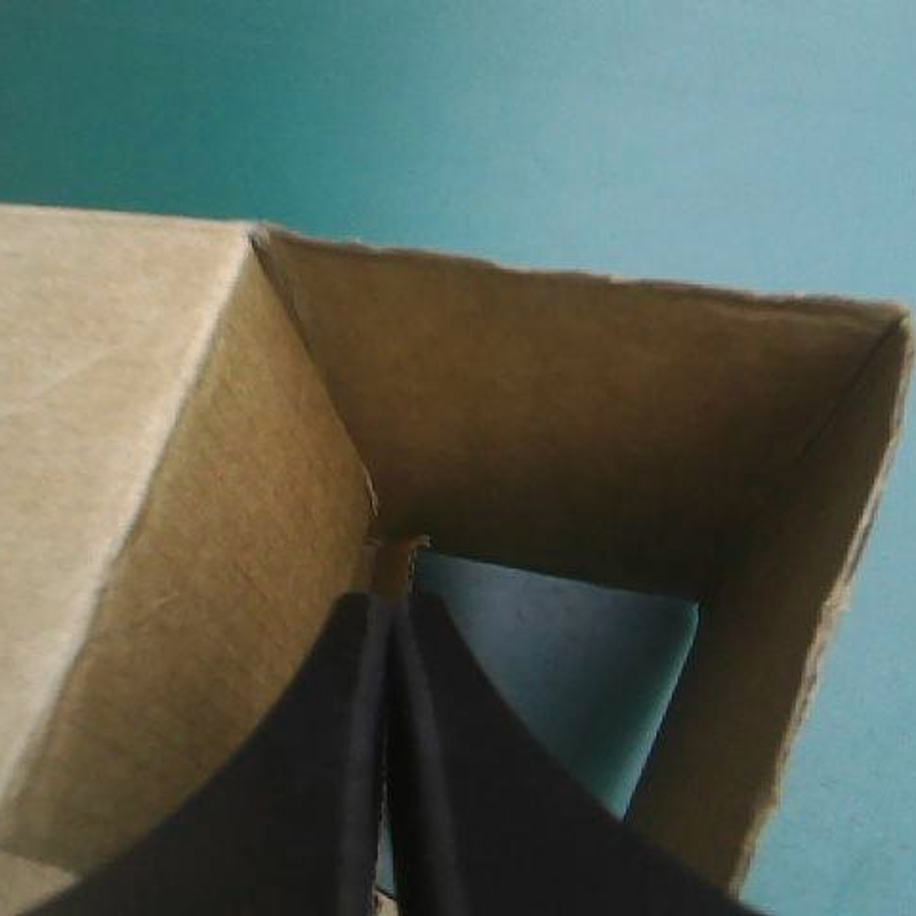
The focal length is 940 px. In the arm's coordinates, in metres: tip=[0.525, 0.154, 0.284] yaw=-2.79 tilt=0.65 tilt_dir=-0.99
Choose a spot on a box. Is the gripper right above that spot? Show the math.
Box: at (92, 453)
Spot straight below the gripper: (477, 671)
Error right in the image ≈ -0.047 m
Error up in the image ≈ 0.030 m
Image right, in the arm's axes = (cos(yaw), sin(yaw)) = (cos(-2.79), sin(-2.79)) = (-0.939, -0.344)
Image up, in the arm's axes = (-sin(yaw), cos(yaw)) = (0.344, -0.939)
Move = error right * image right + error up * image up = -0.047 * (-0.939, -0.344) + 0.030 * (0.344, -0.939) = (0.054, -0.012) m
Goal = tip + move = (0.525, 0.154) + (0.054, -0.012) = (0.579, 0.142) m
Distance to move = sqrt(0.054^2 + (-0.012)^2) = 0.055 m
Lined up (within 0.02 m)? 0.055 >= 0.02, so no
